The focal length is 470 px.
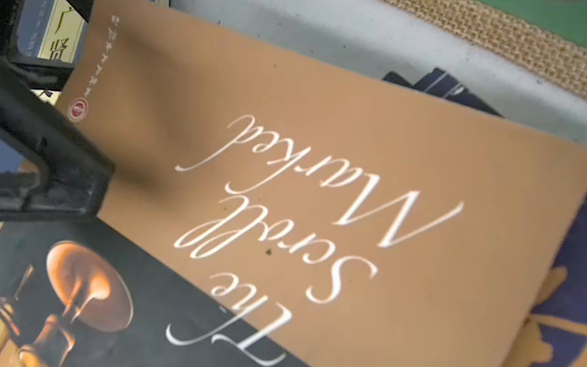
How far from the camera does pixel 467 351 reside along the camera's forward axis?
3.76 inches

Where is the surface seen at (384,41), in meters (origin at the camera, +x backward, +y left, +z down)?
(-0.215, -0.037, -0.057)

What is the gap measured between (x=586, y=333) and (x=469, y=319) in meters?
0.020

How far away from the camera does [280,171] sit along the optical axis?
0.119 metres

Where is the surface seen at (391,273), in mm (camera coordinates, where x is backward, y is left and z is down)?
(-103, -20, 18)

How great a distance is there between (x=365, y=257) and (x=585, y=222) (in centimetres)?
4.2

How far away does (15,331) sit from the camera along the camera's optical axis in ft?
0.402

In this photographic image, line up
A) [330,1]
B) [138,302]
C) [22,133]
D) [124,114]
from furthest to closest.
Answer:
[330,1], [124,114], [138,302], [22,133]

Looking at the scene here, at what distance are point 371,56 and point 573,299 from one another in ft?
0.450

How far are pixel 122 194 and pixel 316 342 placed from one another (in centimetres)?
6.7

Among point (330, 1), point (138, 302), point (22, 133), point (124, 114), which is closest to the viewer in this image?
point (22, 133)

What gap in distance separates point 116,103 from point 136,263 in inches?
2.01

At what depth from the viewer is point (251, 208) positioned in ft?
0.385

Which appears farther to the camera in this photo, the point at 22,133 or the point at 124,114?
the point at 124,114

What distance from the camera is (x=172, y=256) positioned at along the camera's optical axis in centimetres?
11.9

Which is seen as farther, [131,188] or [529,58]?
[529,58]

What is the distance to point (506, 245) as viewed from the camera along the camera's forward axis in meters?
0.100

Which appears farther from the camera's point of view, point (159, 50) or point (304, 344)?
point (159, 50)

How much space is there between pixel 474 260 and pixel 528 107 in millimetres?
107

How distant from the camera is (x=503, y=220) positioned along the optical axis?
4.03 inches

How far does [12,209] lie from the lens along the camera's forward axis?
0.323 ft

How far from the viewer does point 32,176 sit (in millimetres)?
98

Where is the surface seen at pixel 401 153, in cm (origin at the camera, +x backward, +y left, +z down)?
(-11.3, -2.3, -0.6)
